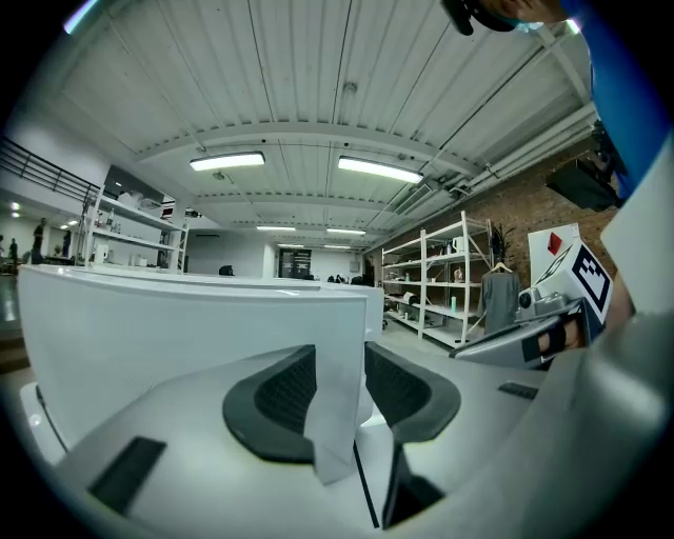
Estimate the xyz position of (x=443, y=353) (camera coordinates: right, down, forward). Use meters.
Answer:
(1.527, 1.243, 1.897)

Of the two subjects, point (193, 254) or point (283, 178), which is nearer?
point (283, 178)

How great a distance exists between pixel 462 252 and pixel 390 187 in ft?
6.334

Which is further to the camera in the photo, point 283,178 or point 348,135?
point 283,178

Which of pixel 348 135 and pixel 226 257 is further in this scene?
pixel 226 257

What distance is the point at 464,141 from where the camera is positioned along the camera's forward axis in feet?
4.919

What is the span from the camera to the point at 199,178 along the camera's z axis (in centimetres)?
236.8

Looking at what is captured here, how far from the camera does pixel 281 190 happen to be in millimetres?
3206

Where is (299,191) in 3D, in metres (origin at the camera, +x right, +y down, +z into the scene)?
(-0.856, -1.697, 3.276)

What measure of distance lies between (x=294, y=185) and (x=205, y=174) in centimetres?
181.8

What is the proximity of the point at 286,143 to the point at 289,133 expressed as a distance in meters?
0.455

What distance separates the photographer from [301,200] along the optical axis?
347.2 centimetres

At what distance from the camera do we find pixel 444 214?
3.015 m

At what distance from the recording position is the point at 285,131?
1490 mm

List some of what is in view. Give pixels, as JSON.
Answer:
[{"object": "white panel", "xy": [190, 338]}]

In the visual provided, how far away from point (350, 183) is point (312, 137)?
57.86 inches

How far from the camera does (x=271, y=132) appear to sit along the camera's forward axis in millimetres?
1467

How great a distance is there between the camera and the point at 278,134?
4.929 feet
